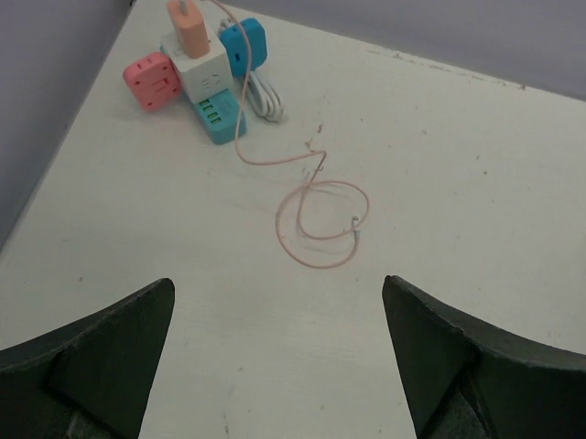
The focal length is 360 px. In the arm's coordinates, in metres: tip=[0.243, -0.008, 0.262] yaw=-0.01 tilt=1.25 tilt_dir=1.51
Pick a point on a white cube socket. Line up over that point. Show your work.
White cube socket: at (206, 75)
Spot straight below the gripper: (250, 338)
Gap right in the image: about -0.070 m
Gap up in the image: about 0.286 m
Image right, in the arm's axes = (cos(yaw), sin(yaw)) = (cos(-0.01), sin(-0.01)) = (1.000, -0.010)
Image up, in the arm's axes = (-sin(yaw), cos(yaw)) = (0.010, 1.000)
Move = gap right * image right + gap up * image up = -0.070 * (1.000, -0.010) + 0.286 * (0.010, 1.000) = (-0.067, 0.287) m
New position = tip + move = (0.243, -0.008) + (-0.067, 0.287) = (0.176, 0.279) m
Distance to move = sqrt((-0.067)^2 + 0.287^2) = 0.295 m
Lined up before moving (within 0.02 m)? 0.295 >= 0.02, so no
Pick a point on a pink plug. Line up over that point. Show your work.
Pink plug: at (151, 78)
Spot straight below the gripper: (250, 338)
Gap right in the image: about -0.133 m
Gap up in the image: about 0.280 m
Image right, in the arm's axes = (cos(yaw), sin(yaw)) = (cos(-0.01), sin(-0.01)) = (1.000, -0.010)
Image up, in the arm's axes = (-sin(yaw), cos(yaw)) = (0.010, 1.000)
Move = gap right * image right + gap up * image up = -0.133 * (1.000, -0.010) + 0.280 * (0.010, 1.000) = (-0.130, 0.281) m
New position = tip + move = (0.243, -0.008) + (-0.130, 0.281) = (0.113, 0.273) m
Distance to move = sqrt((-0.130)^2 + 0.281^2) = 0.310 m
Lined up before moving (within 0.02 m)? 0.310 >= 0.02, so no
